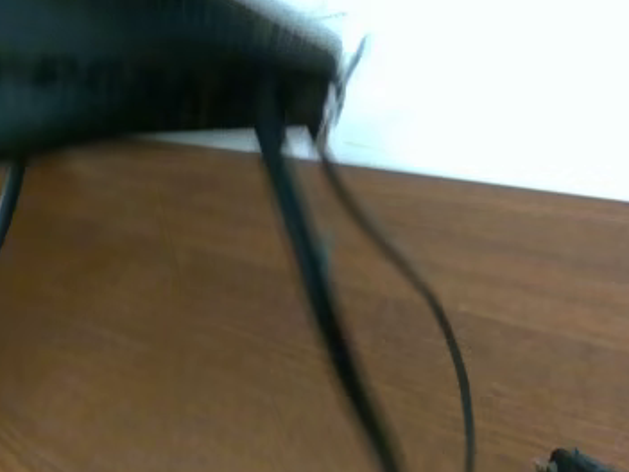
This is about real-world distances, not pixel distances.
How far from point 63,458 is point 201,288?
7.81 inches

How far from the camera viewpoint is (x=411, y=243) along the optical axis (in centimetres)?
54.6

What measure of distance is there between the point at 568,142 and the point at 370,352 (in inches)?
9.48

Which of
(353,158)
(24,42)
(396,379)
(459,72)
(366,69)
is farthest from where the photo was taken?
(353,158)

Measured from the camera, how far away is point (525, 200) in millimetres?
548

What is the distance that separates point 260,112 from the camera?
0.292 feet

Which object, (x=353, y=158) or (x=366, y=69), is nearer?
(x=366, y=69)

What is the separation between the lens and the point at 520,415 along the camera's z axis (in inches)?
16.35

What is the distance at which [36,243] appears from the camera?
27.17 inches

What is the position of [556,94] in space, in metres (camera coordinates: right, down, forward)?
(0.189, -0.111, 0.478)

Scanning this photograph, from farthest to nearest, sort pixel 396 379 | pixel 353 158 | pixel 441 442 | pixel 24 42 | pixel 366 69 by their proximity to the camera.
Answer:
1. pixel 353 158
2. pixel 366 69
3. pixel 396 379
4. pixel 441 442
5. pixel 24 42

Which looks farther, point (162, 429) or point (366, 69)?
point (366, 69)

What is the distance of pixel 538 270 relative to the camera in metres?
0.49

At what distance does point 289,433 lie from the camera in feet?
1.46

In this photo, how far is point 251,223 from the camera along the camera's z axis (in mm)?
618

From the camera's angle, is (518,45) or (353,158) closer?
(518,45)

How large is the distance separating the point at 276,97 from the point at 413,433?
38.1 centimetres

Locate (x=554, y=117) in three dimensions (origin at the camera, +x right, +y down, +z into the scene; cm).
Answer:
(19.4, -9.6, 49.4)

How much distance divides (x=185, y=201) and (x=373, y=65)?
269 millimetres

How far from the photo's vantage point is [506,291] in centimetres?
48.7

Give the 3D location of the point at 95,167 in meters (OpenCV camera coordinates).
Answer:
(-0.296, -0.092, 0.767)

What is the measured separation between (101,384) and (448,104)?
0.41 metres

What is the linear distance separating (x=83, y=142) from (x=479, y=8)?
430 mm
